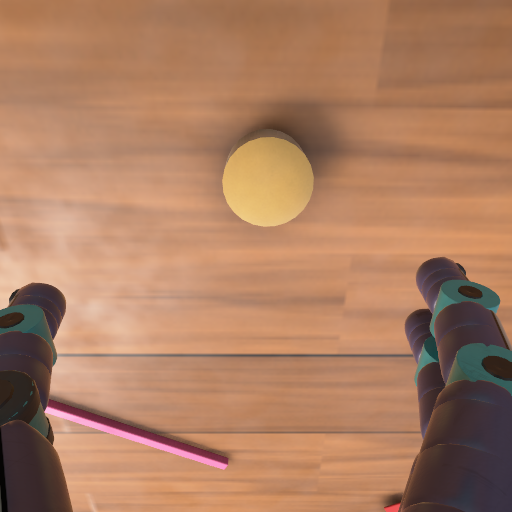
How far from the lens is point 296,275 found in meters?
0.360

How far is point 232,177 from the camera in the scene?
0.269m

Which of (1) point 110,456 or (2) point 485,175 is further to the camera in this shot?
(1) point 110,456

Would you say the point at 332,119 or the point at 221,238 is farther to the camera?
the point at 221,238

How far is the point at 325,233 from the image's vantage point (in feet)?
1.113

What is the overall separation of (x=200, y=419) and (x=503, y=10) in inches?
19.54

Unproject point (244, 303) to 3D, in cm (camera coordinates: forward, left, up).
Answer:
(37.5, 1.2, -4.9)

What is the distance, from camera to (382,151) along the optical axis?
0.305 metres

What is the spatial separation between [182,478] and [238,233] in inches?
15.26

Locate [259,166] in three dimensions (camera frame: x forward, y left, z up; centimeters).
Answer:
(26.0, -0.3, 6.4)

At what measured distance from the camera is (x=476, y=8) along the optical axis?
25.9cm

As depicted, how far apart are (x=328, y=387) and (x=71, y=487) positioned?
40.2cm

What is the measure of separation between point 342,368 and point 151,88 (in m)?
0.346

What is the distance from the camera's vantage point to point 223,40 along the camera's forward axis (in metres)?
0.267

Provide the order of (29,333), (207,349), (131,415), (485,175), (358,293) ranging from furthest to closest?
(131,415), (207,349), (358,293), (485,175), (29,333)

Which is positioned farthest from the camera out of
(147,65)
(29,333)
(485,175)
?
(485,175)

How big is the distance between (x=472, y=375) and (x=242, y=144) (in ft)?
0.758

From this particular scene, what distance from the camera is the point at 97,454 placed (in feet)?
1.590

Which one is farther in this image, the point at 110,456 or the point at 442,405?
the point at 110,456

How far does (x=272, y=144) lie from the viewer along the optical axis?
26.0 cm

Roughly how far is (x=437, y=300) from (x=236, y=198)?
0.198 meters

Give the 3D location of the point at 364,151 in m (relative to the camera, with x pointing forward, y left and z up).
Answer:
(0.305, -0.092, 0.088)

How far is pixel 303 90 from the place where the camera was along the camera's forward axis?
0.928 ft
